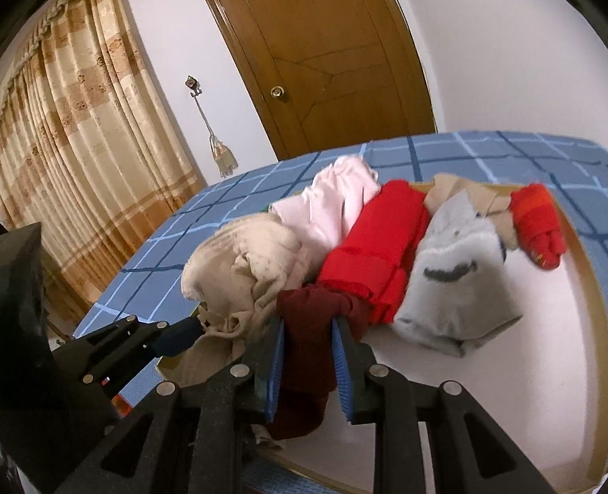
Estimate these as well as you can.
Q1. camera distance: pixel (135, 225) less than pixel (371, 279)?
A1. Nope

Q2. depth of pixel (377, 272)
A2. Looks like 0.137 m.

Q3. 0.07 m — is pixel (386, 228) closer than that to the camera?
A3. Nope

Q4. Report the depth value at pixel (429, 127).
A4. It's 1.116 m away.

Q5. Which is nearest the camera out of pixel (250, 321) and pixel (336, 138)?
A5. Pixel (250, 321) is closest.

